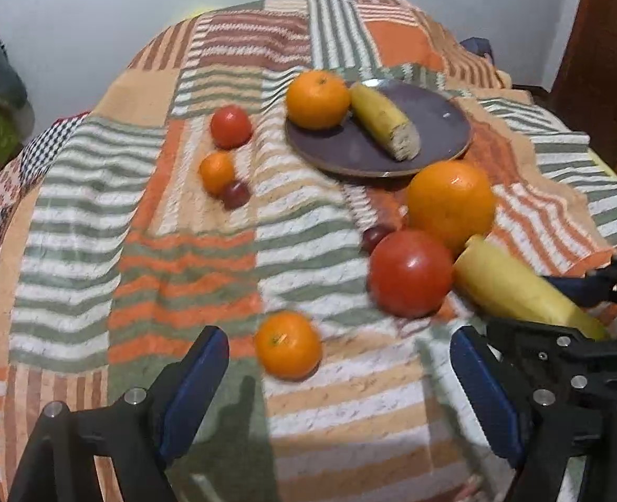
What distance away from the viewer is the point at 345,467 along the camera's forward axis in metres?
0.120

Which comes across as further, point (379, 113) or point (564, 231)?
point (379, 113)

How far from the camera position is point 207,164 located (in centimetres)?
26.4

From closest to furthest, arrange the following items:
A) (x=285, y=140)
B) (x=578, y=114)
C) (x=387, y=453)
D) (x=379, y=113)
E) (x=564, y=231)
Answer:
(x=387, y=453)
(x=564, y=231)
(x=379, y=113)
(x=285, y=140)
(x=578, y=114)

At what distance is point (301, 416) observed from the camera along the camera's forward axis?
14.6cm

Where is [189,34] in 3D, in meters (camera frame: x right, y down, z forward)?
(-0.204, -0.346, 0.413)

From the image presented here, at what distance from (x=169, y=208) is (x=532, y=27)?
7.159ft

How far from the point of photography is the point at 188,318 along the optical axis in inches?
7.49

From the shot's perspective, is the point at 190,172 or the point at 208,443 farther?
the point at 190,172

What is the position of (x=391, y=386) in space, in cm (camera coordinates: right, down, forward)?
(4.2, 7.0, 15.3)

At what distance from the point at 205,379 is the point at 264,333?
6.6 cm

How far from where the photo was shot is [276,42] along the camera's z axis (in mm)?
436

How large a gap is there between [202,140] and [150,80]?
16.3 cm

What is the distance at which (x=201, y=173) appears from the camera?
26.5 cm

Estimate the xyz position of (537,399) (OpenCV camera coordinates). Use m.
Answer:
(0.058, 0.039, 0.062)

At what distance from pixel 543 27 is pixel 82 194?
233.7 centimetres

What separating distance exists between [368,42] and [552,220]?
16.52 inches

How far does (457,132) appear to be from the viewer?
11.20 inches

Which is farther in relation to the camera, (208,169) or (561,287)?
(208,169)

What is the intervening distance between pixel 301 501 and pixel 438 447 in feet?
0.222

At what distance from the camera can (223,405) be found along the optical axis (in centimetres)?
15.1

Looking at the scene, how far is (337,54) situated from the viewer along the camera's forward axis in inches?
17.25

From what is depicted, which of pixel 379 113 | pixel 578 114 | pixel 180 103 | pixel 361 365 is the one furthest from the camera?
pixel 578 114
